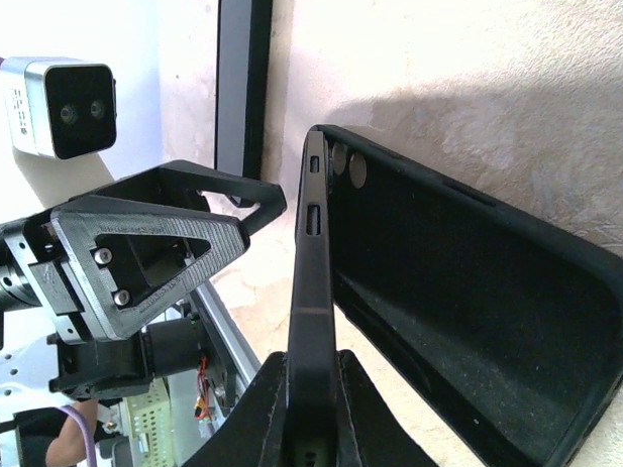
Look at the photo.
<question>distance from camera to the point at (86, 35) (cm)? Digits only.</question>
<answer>56.3</answer>
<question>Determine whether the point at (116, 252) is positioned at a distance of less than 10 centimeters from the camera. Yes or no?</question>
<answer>No</answer>
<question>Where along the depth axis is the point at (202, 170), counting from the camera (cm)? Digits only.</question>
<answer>22.6</answer>
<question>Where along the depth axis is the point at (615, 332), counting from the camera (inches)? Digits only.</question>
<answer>3.4</answer>
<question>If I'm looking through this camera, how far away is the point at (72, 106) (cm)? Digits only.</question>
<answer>18.4</answer>
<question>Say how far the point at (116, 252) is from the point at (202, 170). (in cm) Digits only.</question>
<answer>7.1</answer>
